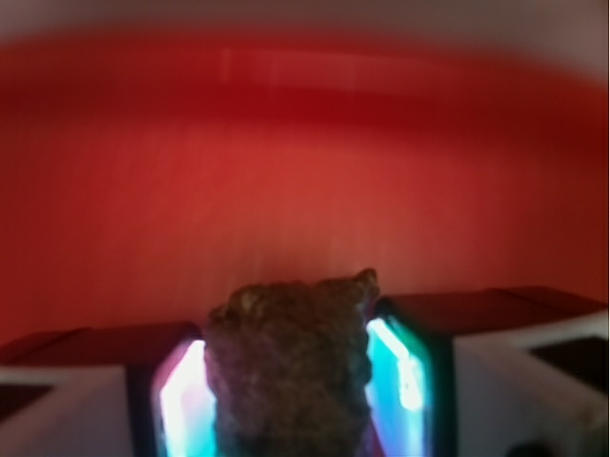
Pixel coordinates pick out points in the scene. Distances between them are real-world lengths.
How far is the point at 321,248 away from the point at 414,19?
85 millimetres

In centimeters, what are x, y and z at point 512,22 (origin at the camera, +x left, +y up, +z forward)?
(-8.0, 7.6, 10.2)

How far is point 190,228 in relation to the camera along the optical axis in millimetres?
89

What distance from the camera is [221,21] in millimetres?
101

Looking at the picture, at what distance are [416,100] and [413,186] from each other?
28mm

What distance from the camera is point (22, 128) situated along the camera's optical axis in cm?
9.4

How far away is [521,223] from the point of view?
89 mm

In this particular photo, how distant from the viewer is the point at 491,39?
10.0 centimetres

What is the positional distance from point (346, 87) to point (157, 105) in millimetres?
59

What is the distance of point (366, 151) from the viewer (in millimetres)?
93

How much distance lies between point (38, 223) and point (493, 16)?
166 mm

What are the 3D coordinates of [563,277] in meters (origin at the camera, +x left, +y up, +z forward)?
(-0.080, -0.013, 0.086)

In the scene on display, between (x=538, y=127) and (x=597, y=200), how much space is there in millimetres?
30

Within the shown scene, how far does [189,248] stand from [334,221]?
41 mm

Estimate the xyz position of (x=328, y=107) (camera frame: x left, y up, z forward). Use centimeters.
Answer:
(-1.2, 3.8, 9.5)

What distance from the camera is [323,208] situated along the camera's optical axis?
0.090 m

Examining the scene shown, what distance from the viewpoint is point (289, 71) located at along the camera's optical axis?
97 millimetres

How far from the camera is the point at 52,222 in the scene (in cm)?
8.9
